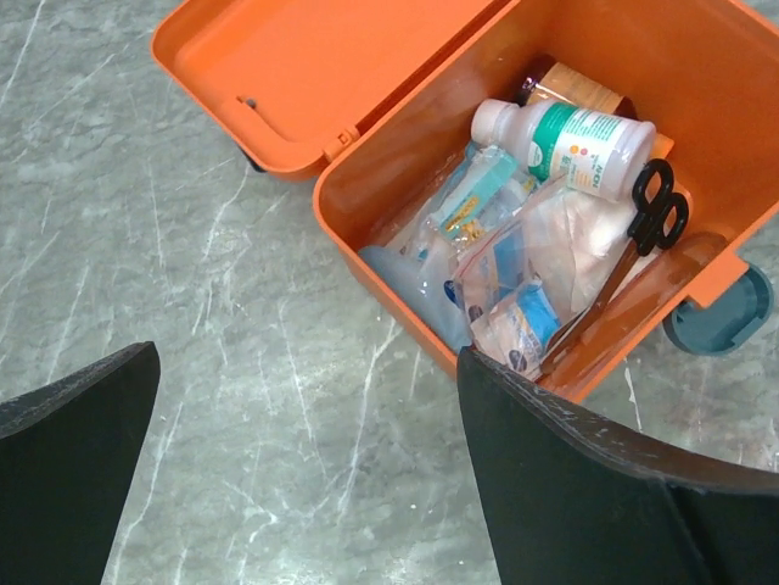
How much lateral travel brings the tool tip in line with the brown bottle near (x=553, y=82)? Answer: 14.8 cm right
What distance along the pointing axis separates the jaws from the white bottle near (x=592, y=145)? Answer: 16.6 cm
How far apart sideways are the gripper tips and the white bottle near (x=592, y=145), and in what direction? Answer: 15.0 cm right
